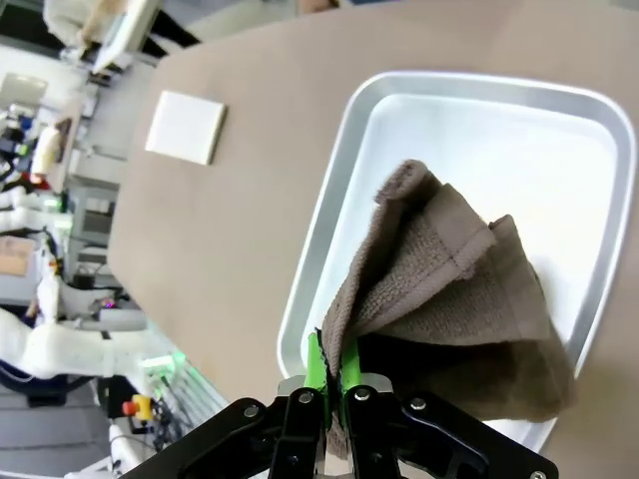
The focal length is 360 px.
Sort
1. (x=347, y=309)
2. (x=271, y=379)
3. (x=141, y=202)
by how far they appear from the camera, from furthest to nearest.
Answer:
(x=141, y=202) → (x=271, y=379) → (x=347, y=309)

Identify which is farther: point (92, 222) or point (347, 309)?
point (92, 222)

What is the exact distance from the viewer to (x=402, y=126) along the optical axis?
1.194 ft

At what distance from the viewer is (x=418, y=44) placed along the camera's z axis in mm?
359

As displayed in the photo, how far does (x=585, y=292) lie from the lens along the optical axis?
236 millimetres

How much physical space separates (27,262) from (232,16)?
2.455 metres

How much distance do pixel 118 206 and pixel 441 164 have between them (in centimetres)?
86.5

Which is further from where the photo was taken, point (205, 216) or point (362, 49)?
point (205, 216)

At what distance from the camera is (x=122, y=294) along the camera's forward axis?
7.520 ft

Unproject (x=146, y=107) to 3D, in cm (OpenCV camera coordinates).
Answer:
(-45.7, -36.6, 84.8)

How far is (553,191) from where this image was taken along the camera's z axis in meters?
0.262

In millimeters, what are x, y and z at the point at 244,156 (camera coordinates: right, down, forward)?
(-113, -135, 535)

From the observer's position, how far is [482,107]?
0.308m

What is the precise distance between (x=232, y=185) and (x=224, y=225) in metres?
0.063

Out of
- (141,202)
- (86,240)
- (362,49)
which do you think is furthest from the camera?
(86,240)

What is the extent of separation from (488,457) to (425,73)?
1.127 feet

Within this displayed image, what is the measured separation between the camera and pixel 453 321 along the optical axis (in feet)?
0.414

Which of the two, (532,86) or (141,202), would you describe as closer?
(532,86)

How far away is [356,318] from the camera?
0.123m

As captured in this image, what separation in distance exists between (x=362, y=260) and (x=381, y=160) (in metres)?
0.277

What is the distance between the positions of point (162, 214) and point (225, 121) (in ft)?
0.800

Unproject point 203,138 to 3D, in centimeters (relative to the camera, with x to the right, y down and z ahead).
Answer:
(-19.6, -18.2, 58.3)

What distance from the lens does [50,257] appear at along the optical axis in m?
1.914
